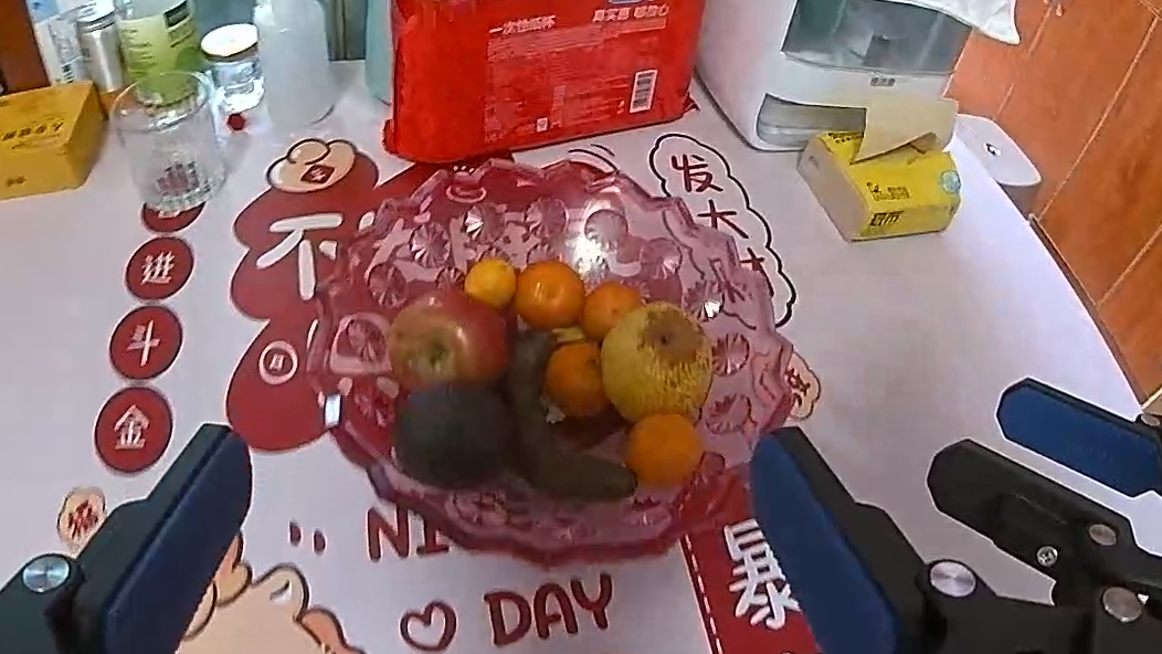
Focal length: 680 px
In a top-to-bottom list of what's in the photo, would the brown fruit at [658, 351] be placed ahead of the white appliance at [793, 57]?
No.
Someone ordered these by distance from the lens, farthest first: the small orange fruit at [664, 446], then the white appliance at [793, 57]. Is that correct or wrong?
Wrong.
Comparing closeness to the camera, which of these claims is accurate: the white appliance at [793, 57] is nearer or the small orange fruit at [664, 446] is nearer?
The small orange fruit is nearer.
